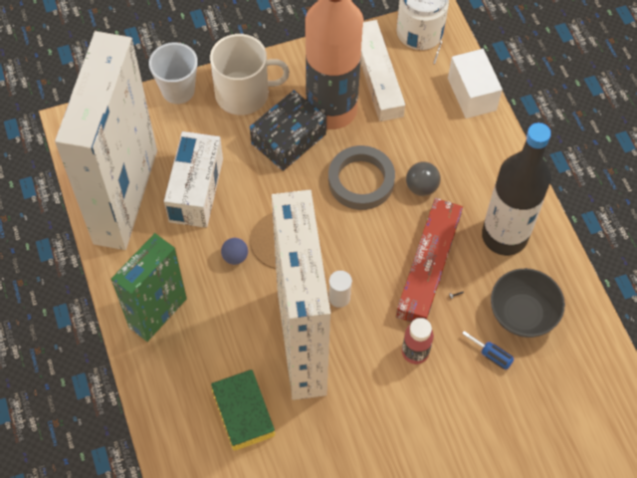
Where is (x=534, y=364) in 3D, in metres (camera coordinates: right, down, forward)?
(0.327, 0.190, 1.691)

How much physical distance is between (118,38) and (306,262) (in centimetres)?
44.3

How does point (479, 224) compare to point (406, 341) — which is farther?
point (479, 224)

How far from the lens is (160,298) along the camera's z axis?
5.390 feet

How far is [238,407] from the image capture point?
162.5cm

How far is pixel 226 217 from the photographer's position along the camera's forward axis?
1.803 metres

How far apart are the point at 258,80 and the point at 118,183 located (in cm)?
31.3

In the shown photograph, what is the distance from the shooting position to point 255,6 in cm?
317.1

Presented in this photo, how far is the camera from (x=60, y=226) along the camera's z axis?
9.324 feet

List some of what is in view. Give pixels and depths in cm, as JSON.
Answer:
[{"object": "box", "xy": [429, 261], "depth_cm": 172.9}, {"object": "bottle", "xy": [417, 342], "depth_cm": 162.6}]

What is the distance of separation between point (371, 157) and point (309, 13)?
0.273 metres

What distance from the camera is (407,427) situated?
5.394ft

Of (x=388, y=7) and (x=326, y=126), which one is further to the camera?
(x=388, y=7)

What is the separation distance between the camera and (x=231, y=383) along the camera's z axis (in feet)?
5.385

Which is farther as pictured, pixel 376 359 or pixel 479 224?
pixel 479 224

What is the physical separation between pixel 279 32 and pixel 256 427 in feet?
5.708

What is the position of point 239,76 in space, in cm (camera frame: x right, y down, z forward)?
(-13.6, -28.0, 192.6)

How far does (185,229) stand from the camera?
179.2 cm
